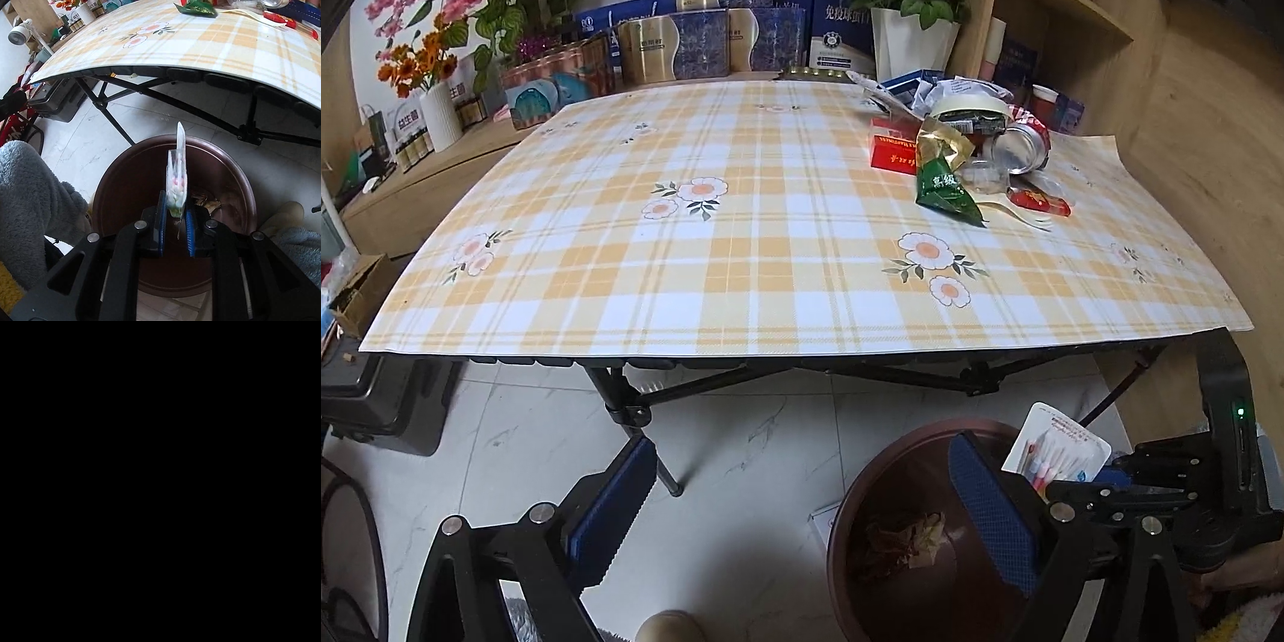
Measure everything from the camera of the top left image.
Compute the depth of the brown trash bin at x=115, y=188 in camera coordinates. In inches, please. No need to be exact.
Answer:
11 in
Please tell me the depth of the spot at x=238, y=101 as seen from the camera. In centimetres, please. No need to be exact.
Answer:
61 cm
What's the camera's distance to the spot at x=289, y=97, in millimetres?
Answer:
57 mm
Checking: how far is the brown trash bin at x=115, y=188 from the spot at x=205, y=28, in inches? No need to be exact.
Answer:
11 in
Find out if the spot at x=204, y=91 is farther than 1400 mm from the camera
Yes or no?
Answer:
No
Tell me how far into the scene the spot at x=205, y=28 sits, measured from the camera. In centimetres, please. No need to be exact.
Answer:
10 cm
